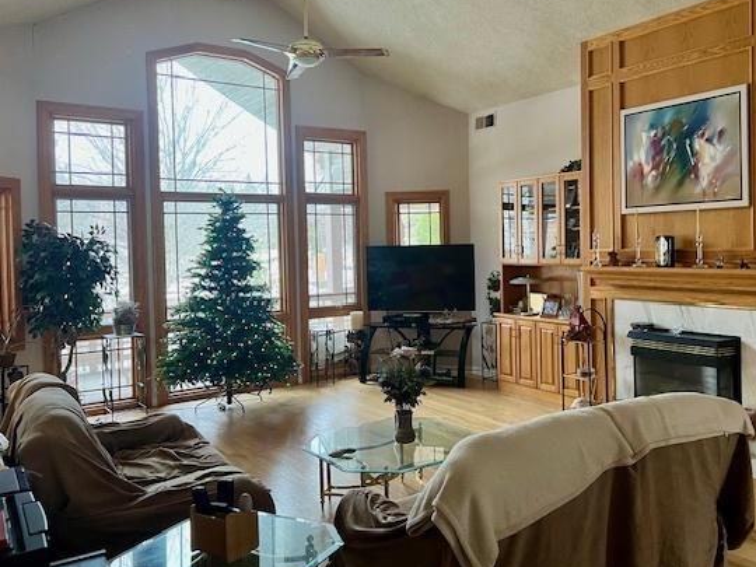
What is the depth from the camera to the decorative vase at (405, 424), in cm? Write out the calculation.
Opposite edges: (405, 408), (405, 444)
Physical size across the line of sight ≈ 21.9 cm
Size in pixels = 444 - 408 = 36 px
Focal length ≈ 670 px
Distance = focal length × physical size / size in pixels = 670 × 21.9 / 36 = 407.6 cm
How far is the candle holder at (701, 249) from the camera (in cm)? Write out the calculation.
Opposite edges: (697, 235), (701, 268)
Physical size across the line of sight ≈ 25.8 cm
Size in pixels = √((701 - 697)² + (268 - 235)²) = 33 px
Distance = focal length × physical size / size in pixels = 670 × 25.8 / 33 = 523.8 cm
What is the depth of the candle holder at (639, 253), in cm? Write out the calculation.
Opposite edges: (637, 236), (641, 267)
Physical size across the line of sight ≈ 27.1 cm
Size in pixels = √((641 - 637)² + (267 - 236)²) = 31 px
Distance = focal length × physical size / size in pixels = 670 × 27.1 / 31 = 585.7 cm
